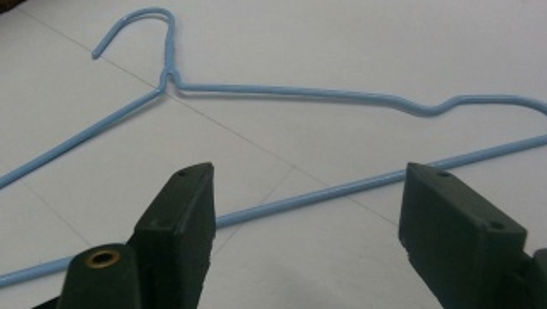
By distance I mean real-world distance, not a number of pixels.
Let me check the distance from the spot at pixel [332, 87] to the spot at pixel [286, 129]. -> Best guess: 0.043 metres.
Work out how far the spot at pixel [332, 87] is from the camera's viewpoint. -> I'd estimate 0.225 metres.
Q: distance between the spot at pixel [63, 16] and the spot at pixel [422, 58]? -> Close to 0.272 metres.
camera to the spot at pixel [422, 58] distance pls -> Roughly 0.235 metres from the viewpoint.
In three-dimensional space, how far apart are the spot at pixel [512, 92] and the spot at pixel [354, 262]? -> Somewhere around 0.142 metres.
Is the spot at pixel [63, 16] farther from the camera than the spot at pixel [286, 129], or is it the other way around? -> The spot at pixel [63, 16] is the farther one.
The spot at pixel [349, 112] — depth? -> Roughly 0.210 metres.
